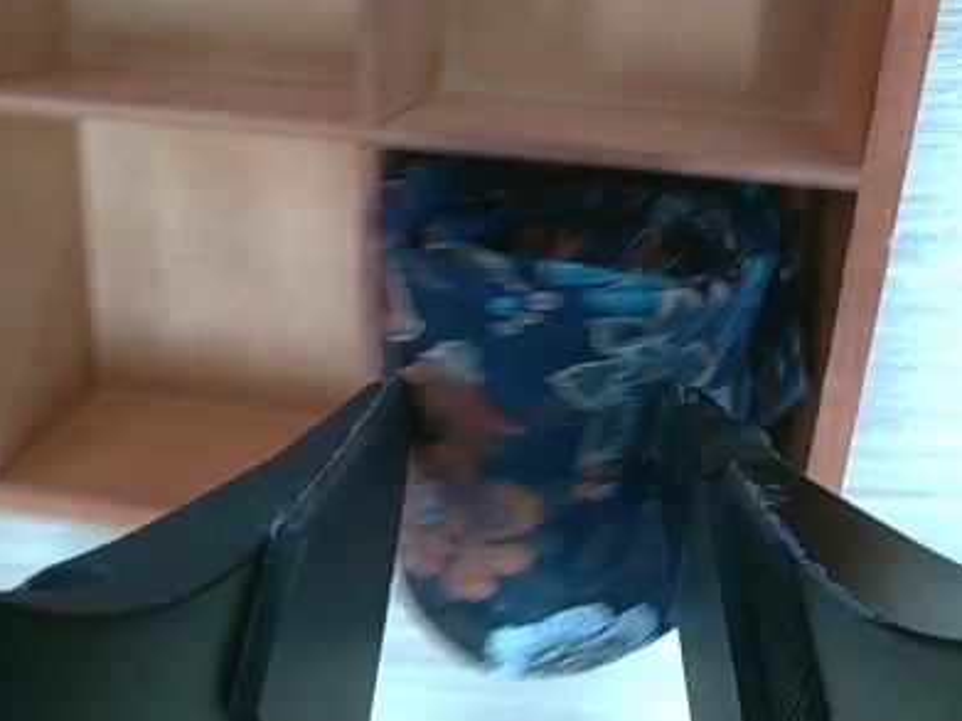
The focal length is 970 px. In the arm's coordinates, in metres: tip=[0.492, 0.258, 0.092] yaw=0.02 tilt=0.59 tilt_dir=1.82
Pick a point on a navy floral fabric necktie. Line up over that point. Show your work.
Navy floral fabric necktie: at (552, 294)
Where the gripper would land: (529, 403)
Error right in the image ≈ 0.005 m
Error up in the image ≈ 0.022 m
Image right, in the arm's axes = (cos(yaw), sin(yaw)) = (cos(0.02), sin(0.02)) = (1.000, 0.020)
Image up, in the arm's axes = (-sin(yaw), cos(yaw)) = (-0.020, 1.000)
Move = error right × image right + error up × image up = 0.005 × (1.000, 0.020) + 0.022 × (-0.020, 1.000) = (0.005, 0.022) m
Target = tip + move = (0.492, 0.258) + (0.005, 0.022) = (0.497, 0.280) m
Distance to move = √(0.005² + 0.022²) = 0.023 m
Lined up before the move (within 0.02 m)? 0.023 ≥ 0.02, so no
